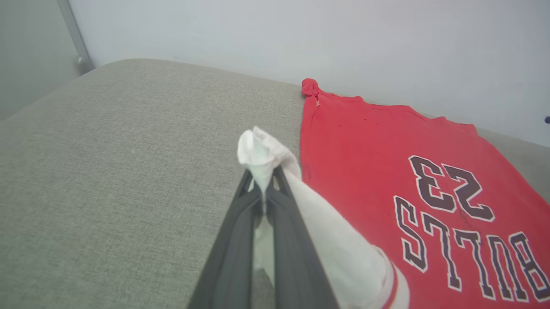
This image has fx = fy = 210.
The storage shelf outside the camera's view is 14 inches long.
How far is the pale wall seen at 301,38 located from the point seen at 377,146?

362 millimeters.

How far away does the point seen at 377,146 sit from the point where this was shot?

289 millimeters.

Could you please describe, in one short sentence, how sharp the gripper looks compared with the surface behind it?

The gripper looks blurry, while the surface behind it is sharper.

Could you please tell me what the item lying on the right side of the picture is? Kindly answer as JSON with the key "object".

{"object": "red sports jersey"}

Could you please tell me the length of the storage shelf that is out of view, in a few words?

It is 14 inches.

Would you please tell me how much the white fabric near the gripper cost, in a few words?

Sorry, the photo can't show that.

